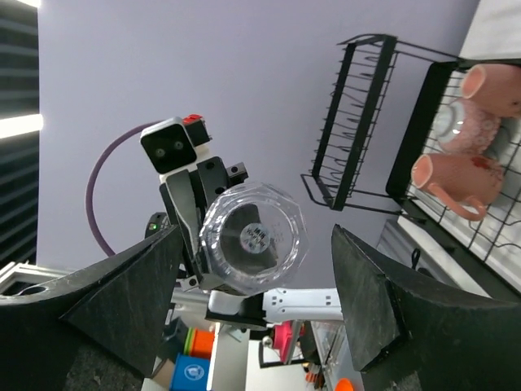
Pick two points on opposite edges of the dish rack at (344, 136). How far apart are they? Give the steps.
Real span ≈ 38.9 cm
Edge pixels: (349, 206), (402, 41)
Span in the image = √((402 − 349)² + (206 − 41)²) = 173 px
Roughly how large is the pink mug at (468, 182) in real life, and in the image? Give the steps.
Real span ≈ 11.9 cm
Edge pixels: (423, 154), (494, 198)
Span in the image = √((494 − 423)² + (198 − 154)²) = 84 px
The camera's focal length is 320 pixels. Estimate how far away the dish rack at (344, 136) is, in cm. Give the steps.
Distance = focal length × real span ÷ span in the image = 320 × 38.9 ÷ 173 = 72.0 cm
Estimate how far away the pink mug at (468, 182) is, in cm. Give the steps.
Distance = focal length × real span ÷ span in the image = 320 × 11.9 ÷ 84 = 45.3 cm
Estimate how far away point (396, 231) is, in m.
0.773
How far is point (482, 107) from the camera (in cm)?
45.0
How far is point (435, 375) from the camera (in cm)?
6.1
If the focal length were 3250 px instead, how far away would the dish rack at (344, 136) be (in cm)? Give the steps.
Distance = focal length × real span ÷ span in the image = 3250 × 38.9 ÷ 173 = 730.8 cm
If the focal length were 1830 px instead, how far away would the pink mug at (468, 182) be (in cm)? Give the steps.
Distance = focal length × real span ÷ span in the image = 1830 × 11.9 ÷ 84 = 259.2 cm
